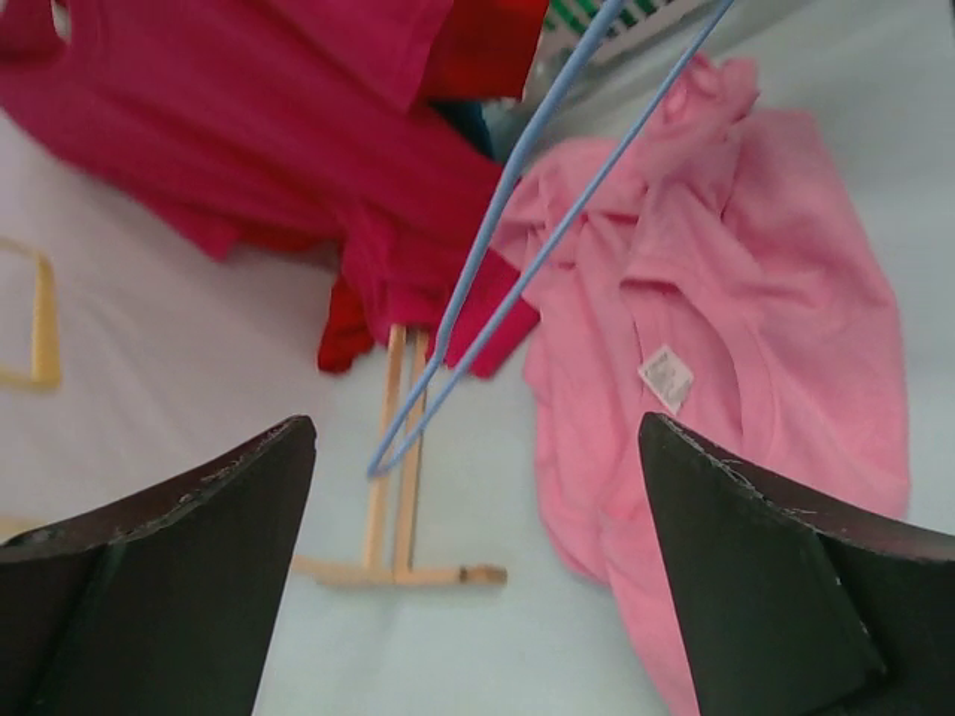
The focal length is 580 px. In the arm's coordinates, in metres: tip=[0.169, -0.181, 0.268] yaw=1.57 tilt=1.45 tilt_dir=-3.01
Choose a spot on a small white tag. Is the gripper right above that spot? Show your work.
Small white tag: at (664, 373)
Going straight down, the gripper lands at: (840, 560)
Gap right in the image ≈ -0.065 m
Gap up in the image ≈ 0.128 m
Image right, in the arm's axes = (cos(yaw), sin(yaw)) = (cos(1.57), sin(1.57)) = (0.001, 1.000)
Image up, in the arm's axes = (-sin(yaw), cos(yaw)) = (-1.000, 0.001)
Move = gap right × image right + gap up × image up = -0.065 × (0.001, 1.000) + 0.128 × (-1.000, 0.001) = (-0.128, -0.065) m
Target = tip + move = (0.169, -0.181) + (-0.128, -0.065) = (0.041, -0.246) m
Length of the move = √((-0.128)² + (-0.065)²) = 0.144 m
Lined up (within 0.02 m)? 0.144 ≥ 0.02, so no
